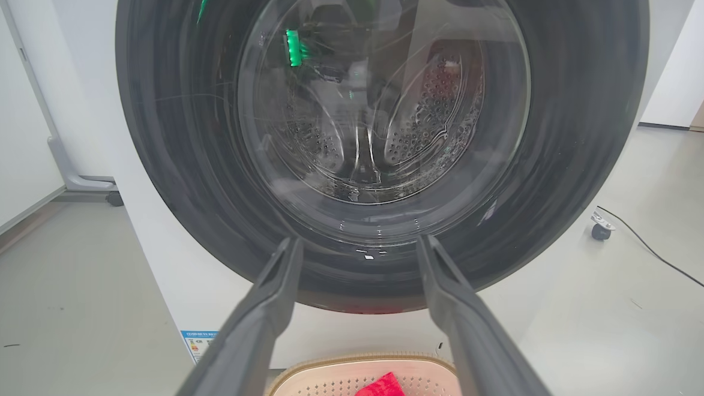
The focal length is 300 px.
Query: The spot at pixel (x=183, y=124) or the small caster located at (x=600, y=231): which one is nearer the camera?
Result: spot at pixel (x=183, y=124)
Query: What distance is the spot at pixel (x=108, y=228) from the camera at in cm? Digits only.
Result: 80.4
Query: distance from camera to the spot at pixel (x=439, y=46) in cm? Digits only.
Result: 27.5
